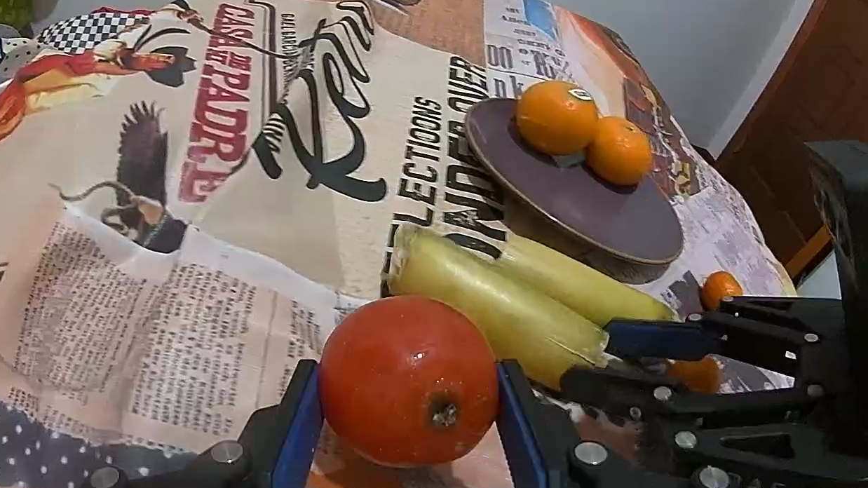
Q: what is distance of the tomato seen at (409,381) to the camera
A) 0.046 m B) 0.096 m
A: B
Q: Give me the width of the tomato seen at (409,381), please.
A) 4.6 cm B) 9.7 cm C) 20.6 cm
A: A
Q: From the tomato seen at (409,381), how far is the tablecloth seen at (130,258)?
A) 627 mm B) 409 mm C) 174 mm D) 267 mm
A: C
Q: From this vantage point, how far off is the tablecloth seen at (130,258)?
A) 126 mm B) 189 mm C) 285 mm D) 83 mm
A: B
